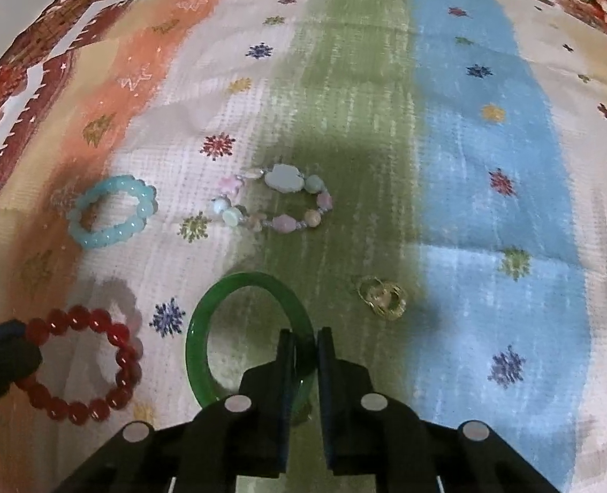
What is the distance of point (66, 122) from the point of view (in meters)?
0.26

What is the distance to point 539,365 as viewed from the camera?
13.9cm

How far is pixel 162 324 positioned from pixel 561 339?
0.23 meters

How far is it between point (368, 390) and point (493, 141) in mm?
195

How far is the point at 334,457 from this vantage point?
0.07 meters

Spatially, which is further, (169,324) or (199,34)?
(199,34)

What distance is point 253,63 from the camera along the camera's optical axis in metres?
0.25

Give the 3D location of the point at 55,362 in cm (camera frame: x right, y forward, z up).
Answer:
(-16.7, 16.4, -7.6)

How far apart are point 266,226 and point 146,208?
0.09 m

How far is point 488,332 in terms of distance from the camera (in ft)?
0.50

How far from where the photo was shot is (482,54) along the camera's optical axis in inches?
9.18

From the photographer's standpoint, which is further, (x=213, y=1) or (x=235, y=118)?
(x=213, y=1)

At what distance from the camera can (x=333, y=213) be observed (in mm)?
187

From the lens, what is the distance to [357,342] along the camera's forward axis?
15.8 cm

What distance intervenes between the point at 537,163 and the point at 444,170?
78 mm

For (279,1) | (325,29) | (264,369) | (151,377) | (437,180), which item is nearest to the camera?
(264,369)

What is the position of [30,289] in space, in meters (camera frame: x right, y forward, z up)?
(-0.211, 0.187, -0.030)

